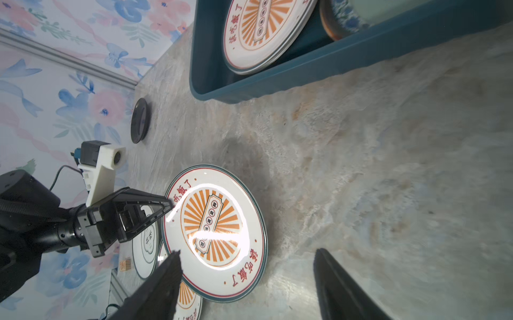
approach-axis distance from the jaw tips to the white printed mount located at (98, 176): 0.16 m.
fingertip move to the dark teal plastic bin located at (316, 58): 0.06 m to the right, then 0.09 m up, then 0.10 m forward.
gripper lateral delta to the white printed mount located at (98, 176): 0.20 m to the left.
